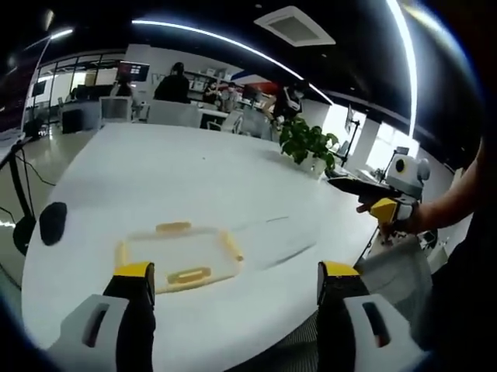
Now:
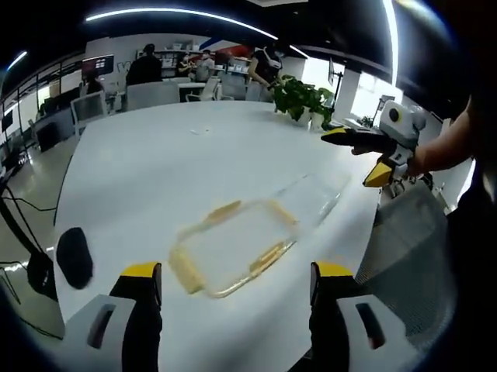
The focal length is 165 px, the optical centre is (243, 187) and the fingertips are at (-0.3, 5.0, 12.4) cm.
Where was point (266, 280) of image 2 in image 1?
[186, 300]
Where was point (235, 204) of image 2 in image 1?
[183, 224]
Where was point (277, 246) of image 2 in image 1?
[202, 270]
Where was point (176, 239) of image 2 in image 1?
[126, 238]
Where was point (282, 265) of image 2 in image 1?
[206, 291]
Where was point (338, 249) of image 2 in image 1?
[283, 296]
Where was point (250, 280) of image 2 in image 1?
[169, 292]
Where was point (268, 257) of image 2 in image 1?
[188, 277]
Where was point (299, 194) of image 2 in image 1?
[260, 234]
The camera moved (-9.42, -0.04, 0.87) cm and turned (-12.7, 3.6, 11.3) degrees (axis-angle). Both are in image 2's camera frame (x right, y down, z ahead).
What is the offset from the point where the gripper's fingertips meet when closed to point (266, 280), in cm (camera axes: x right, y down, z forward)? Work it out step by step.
In image 1: (186, 300)
Lens distortion: too large to triangulate
Estimated depth ≈ 18.8 cm
Right of the camera ≈ 3.0 cm
Down from the camera ≈ 12.1 cm
Offset = (right, down, depth) - fingertips = (3.0, 12.1, 18.8) - (-0.3, 5.0, 12.4) = (3.3, 7.1, 6.4) cm
Between the fingers? no
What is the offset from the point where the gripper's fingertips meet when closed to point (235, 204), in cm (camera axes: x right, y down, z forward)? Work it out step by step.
In image 1: (183, 224)
Lens distortion: small
Without the rotation = (183, 224) rotated by (12.7, -3.6, -11.3) degrees = (178, 199)
Shift in x = 178 - 235 = -57 px
Pixels from centre = 178 - 243 = -65 px
Depth = (focal length · move right - pixels from centre · move ahead) / shift = (165 · (-9.42) - (-65) · 0.87) / (-57) = (-1554.3 - (-56.55)) / (-57) = -1497.75 / (-57) = 26.3 cm
Right of the camera = (x - centre x) · depth / focal length = (235 - 243) · 26.3 / 165 = -1.3 cm
Down from the camera = (y - centre y) · depth / focal length = (204 - 187) · 26.3 / 165 = 2.7 cm
Offset = (right, down, depth) - fingertips = (-1.3, 2.7, 26.3) - (-0.3, 5.0, 12.4) = (-1.0, -2.3, 13.9) cm
Between the fingers? no
